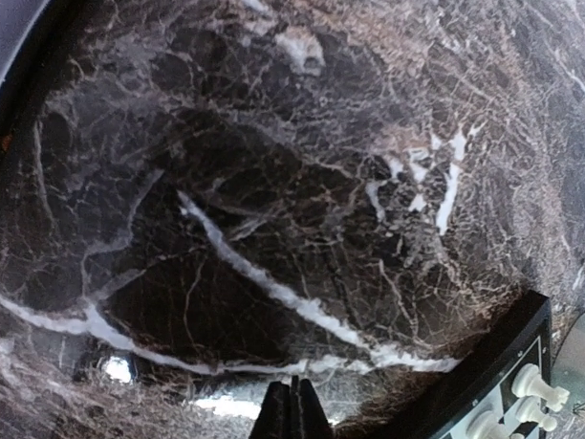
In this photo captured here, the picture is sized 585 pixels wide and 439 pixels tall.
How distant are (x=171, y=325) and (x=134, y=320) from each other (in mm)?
11

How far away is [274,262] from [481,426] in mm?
125

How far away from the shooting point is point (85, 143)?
2.99 inches

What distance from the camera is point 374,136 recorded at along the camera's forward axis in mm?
100

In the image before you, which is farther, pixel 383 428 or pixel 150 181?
pixel 383 428

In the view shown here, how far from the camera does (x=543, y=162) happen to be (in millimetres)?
130

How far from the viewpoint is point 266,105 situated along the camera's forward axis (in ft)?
0.292

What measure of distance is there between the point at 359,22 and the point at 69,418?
0.554 feet

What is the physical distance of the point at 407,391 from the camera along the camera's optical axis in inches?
4.74

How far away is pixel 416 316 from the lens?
0.377 feet

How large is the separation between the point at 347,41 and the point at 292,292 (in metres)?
0.081

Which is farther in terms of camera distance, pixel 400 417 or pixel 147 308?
pixel 400 417

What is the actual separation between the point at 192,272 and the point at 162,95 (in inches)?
1.97

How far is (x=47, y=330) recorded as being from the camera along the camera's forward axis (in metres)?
0.078

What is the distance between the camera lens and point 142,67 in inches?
3.06

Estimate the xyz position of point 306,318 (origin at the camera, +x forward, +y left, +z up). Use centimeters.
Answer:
(10.1, -0.4, -3.1)

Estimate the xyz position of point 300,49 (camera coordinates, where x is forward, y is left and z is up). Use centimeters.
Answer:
(8.9, -0.3, 5.1)

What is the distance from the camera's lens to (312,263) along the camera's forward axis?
0.326ft

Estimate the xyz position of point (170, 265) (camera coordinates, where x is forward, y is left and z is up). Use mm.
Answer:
(87, 34, -13)

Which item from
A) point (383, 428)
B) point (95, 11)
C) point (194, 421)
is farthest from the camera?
point (383, 428)

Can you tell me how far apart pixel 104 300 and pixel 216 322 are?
34mm

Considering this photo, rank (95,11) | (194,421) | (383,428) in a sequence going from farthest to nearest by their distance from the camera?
1. (383,428)
2. (194,421)
3. (95,11)
